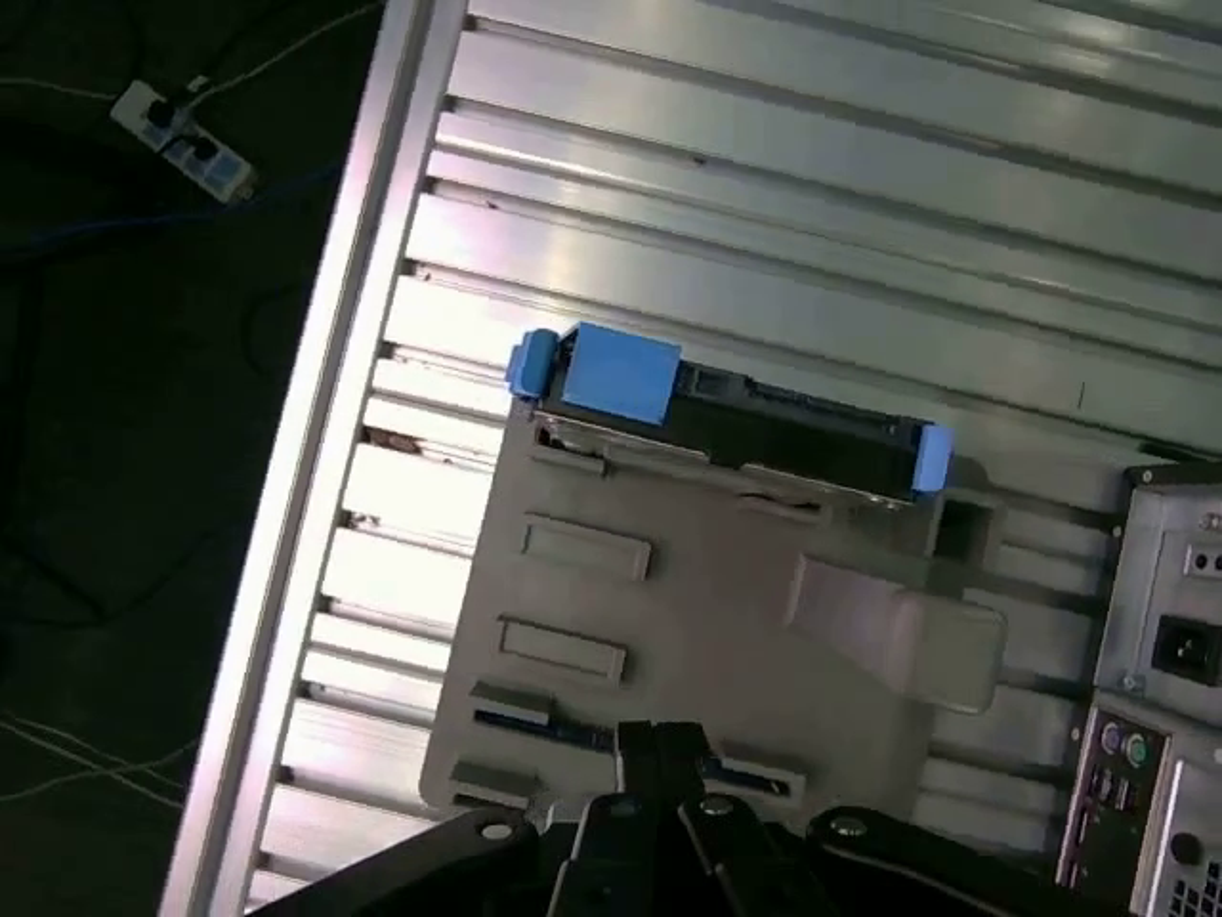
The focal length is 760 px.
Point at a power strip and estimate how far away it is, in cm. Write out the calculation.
Pixel: (222, 172)
Edge pixels: (124, 94), (250, 192)
Span in the image = sqrt((250 - 124)^2 + (192 - 94)^2) = 160 px
Actual span ≈ 23.9 cm
Depth = focal length * actual span / span in the image = 760 * 23.9 / 160 = 113.5 cm
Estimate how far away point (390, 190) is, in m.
0.35
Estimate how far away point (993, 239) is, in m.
0.35
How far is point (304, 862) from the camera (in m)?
0.34
